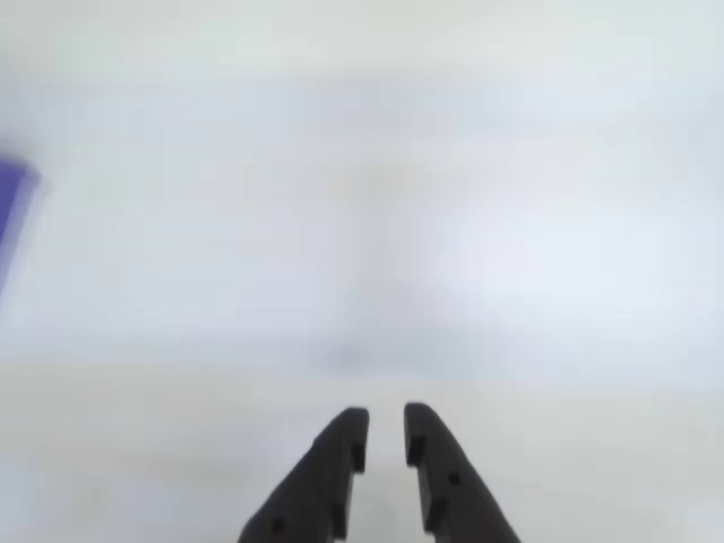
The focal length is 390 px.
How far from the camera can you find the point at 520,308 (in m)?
0.142

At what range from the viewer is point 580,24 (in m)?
0.153

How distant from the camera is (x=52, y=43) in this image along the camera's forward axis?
0.568 ft

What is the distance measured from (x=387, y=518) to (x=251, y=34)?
0.648 feet

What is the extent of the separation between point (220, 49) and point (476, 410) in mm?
177

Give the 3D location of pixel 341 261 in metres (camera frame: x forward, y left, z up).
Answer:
(0.148, -0.004, 0.013)

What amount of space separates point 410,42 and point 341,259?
93 mm

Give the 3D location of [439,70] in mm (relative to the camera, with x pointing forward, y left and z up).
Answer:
(155, -43, 89)

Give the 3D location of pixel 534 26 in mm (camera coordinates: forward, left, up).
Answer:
(154, -80, 106)

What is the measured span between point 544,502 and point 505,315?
0.215 ft

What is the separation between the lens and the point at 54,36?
0.173m

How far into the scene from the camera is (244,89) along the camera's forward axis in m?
0.162

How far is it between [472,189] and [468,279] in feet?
0.113

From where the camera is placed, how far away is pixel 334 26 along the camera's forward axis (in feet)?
0.531

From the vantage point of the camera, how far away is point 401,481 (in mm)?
141

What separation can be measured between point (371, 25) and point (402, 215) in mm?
81

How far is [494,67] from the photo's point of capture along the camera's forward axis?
15.3 cm

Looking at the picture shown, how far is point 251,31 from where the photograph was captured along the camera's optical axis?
0.542 feet
